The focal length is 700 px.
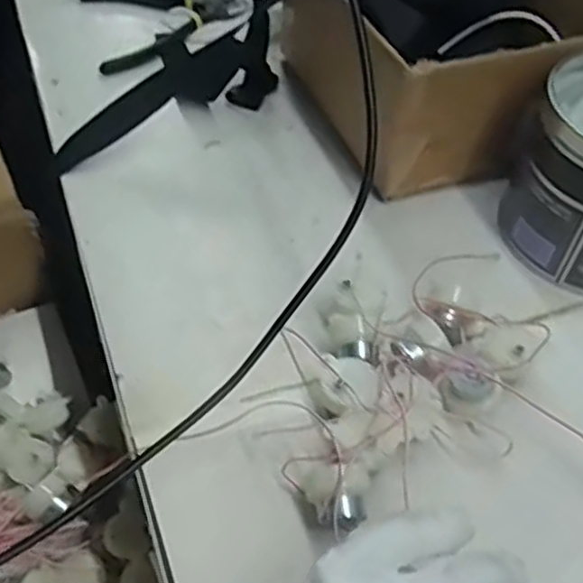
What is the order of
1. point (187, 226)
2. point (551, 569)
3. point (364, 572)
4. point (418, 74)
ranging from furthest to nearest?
1. point (187, 226)
2. point (418, 74)
3. point (551, 569)
4. point (364, 572)

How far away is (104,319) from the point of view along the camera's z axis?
1.387ft

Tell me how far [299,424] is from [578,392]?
0.17m

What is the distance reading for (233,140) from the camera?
0.55 m

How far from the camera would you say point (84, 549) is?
45.5 centimetres

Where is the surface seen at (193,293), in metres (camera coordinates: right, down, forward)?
(-0.061, 0.002, 0.438)

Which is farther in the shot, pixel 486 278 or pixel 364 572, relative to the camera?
pixel 486 278

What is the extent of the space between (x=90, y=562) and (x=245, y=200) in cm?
27.0

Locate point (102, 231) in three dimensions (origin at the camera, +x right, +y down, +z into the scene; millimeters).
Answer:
(-126, -39, 468)

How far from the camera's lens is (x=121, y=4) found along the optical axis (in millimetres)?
661

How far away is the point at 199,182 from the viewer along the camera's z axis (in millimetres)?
504

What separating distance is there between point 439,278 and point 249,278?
11.9 centimetres

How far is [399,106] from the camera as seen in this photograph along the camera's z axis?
44.1 cm

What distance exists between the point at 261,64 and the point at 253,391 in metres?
0.29

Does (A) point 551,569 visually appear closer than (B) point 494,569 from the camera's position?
No

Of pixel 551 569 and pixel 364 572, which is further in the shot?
pixel 551 569

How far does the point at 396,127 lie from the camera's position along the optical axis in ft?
1.48

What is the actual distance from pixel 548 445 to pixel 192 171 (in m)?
0.30

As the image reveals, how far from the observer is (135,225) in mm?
470

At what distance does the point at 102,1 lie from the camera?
663 mm

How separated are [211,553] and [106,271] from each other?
19.8cm

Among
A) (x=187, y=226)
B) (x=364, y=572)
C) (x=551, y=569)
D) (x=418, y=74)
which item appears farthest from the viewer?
(x=187, y=226)

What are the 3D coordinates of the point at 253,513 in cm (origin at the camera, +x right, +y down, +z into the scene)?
(-1.9, 11.3, 34.6)
